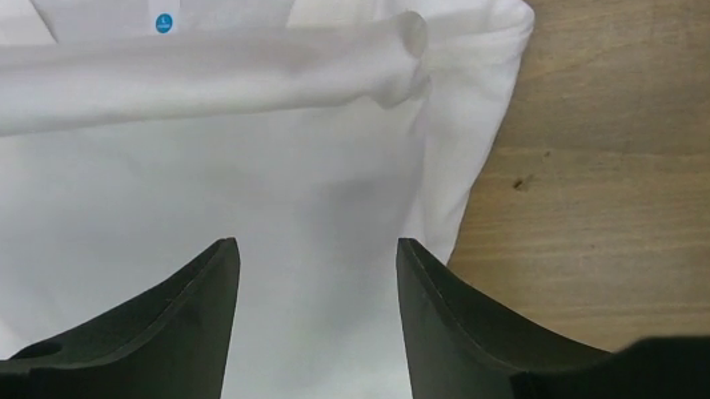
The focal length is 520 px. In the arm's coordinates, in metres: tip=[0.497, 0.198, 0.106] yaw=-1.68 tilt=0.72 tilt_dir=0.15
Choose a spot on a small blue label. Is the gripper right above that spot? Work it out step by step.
Small blue label: pixel (165, 20)
Where the gripper would land: (348, 212)
Gap right in the image ≈ -0.087 m
Gap up in the image ≈ 0.075 m
Image right, in the arm's axes = (cos(yaw), sin(yaw)) = (cos(-1.68), sin(-1.68)) = (-0.109, -0.994)
Image up, in the arm's axes = (-sin(yaw), cos(yaw)) = (0.994, -0.109)
Move = gap right · image right + gap up · image up = -0.087 · (-0.109, -0.994) + 0.075 · (0.994, -0.109) = (0.084, 0.078) m
Target = tip + move = (0.497, 0.198) + (0.084, 0.078) = (0.581, 0.276) m
Length of the move = √(0.084² + 0.078²) = 0.115 m
Lined up (within 0.02 m)? 0.115 ≥ 0.02, so no
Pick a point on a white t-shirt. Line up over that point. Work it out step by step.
White t-shirt: pixel (213, 72)
Where the gripper would land: (348, 212)
Gap right in the image ≈ -0.033 m
Gap up in the image ≈ 0.051 m
Image right, in the arm's axes = (cos(yaw), sin(yaw)) = (cos(-1.68), sin(-1.68)) = (-0.109, -0.994)
Image up, in the arm's axes = (-sin(yaw), cos(yaw)) = (0.994, -0.109)
Move = gap right · image right + gap up · image up = -0.033 · (-0.109, -0.994) + 0.051 · (0.994, -0.109) = (0.054, 0.027) m
Target = tip + move = (0.497, 0.198) + (0.054, 0.027) = (0.551, 0.225) m
Length of the move = √(0.054² + 0.027²) = 0.060 m
Already lined up (within 0.02 m)? 0.060 ≥ 0.02, so no
